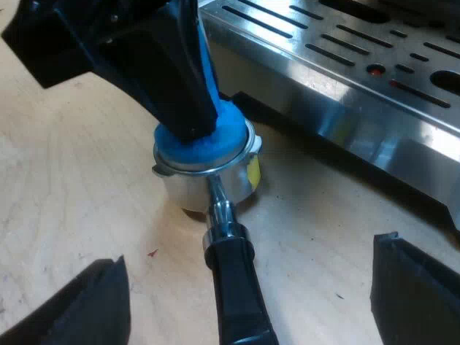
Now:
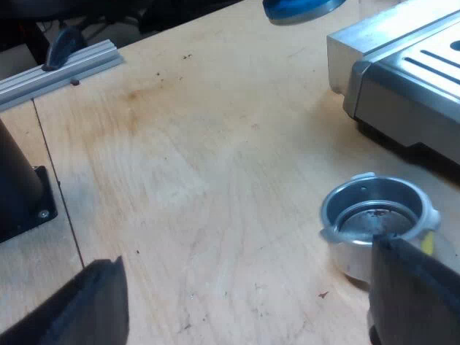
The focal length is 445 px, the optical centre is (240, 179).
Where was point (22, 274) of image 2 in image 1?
out of view
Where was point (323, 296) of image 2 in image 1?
[153, 254]
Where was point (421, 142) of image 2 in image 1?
[242, 91]
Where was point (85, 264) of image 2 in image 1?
out of view
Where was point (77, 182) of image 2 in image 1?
out of view
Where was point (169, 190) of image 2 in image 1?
out of view
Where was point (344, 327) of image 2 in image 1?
[173, 282]
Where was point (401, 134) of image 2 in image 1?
[224, 85]
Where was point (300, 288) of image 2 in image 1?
[129, 250]
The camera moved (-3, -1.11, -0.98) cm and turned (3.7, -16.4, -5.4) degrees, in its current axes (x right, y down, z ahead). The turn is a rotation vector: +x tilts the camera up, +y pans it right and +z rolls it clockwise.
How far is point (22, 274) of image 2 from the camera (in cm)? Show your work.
Same point in image 1: out of view, so can't triangulate
Estimated depth ≈ 32.3 cm
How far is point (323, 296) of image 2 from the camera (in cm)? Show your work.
Same point in image 1: (153, 254)
Lens distortion: small
Corrected for the turn = (153, 254) rotated by (-3.7, 16.4, 5.4) degrees = (273, 280)
Disparity in x = 273 - 323 = -50 px
Pixels from centre = 273 - 240 = 33 px
Depth = (focal length · move right - pixels from centre · move ahead) / disparity = (445 · (-3) - 33 · (-0.98)) / (-50) = (-1335 - (-32.34)) / (-50) = -1302.66 / (-50) = 26.1 cm
